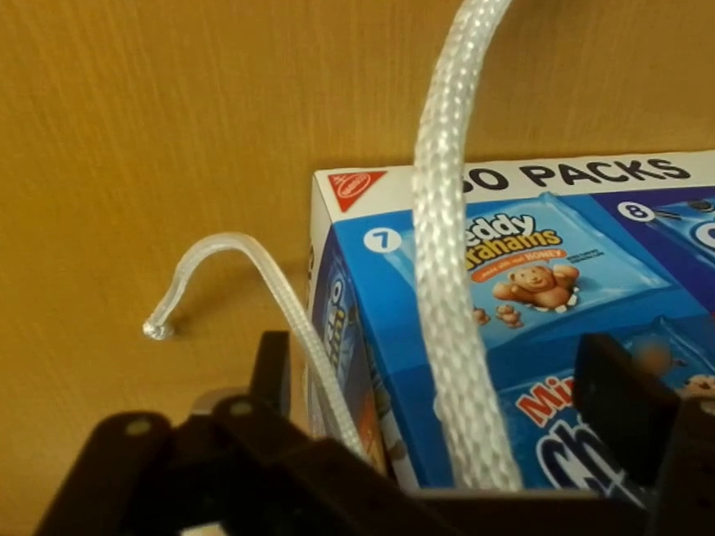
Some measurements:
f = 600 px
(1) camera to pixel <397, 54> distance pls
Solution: It's roughly 25.1 cm from the lens.
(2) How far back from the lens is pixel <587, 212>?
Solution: That's 26.5 cm.
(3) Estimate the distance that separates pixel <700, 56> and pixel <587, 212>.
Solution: About 9.6 cm.
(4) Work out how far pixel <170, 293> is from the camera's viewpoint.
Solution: Roughly 29.8 cm from the viewpoint.
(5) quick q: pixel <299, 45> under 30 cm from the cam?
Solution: yep
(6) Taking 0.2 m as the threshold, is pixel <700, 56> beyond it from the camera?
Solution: yep
